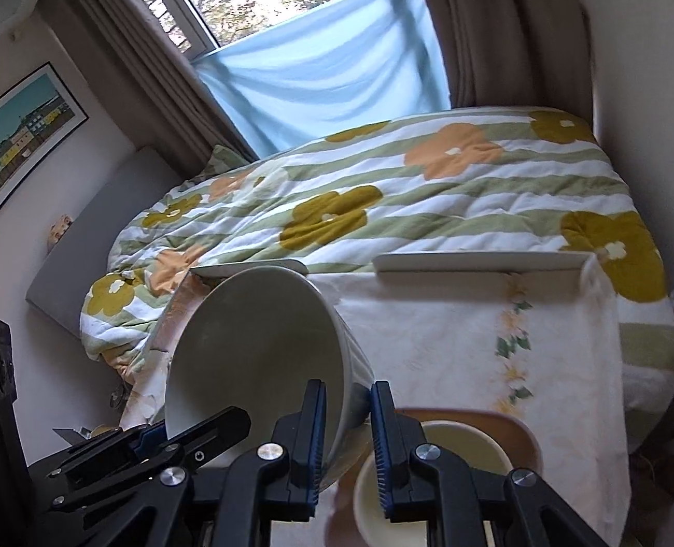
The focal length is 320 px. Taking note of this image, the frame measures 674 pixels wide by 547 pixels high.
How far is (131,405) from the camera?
41.1cm

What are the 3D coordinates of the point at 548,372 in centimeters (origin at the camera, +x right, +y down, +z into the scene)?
(18.6, 8.2, 22.6)

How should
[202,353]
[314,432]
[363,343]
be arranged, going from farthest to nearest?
[363,343] > [202,353] > [314,432]

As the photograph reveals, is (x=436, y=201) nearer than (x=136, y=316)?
Yes

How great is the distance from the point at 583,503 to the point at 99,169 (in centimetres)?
192.1

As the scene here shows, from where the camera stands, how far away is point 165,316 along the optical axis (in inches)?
19.02

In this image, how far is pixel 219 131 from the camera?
4.787 feet

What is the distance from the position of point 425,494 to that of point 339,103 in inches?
58.40

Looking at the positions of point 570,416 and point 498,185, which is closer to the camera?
point 570,416

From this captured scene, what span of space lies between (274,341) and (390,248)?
52.4 cm

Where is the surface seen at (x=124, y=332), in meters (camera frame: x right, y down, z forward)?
(-0.687, 0.169, 0.848)

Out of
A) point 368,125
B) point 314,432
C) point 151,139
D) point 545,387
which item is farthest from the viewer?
point 151,139

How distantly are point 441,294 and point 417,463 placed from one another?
0.911 feet

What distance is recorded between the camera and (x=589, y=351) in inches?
8.43

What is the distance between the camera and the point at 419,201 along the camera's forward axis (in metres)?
0.723

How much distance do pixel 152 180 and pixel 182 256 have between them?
715mm

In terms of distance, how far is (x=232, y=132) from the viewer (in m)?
1.462

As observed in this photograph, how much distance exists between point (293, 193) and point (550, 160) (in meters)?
0.760

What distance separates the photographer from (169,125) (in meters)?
1.382

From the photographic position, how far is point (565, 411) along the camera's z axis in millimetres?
196

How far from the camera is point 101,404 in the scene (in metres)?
1.100

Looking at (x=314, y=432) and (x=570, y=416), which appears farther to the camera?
(x=570, y=416)

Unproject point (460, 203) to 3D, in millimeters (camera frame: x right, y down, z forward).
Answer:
(274, -162, 668)
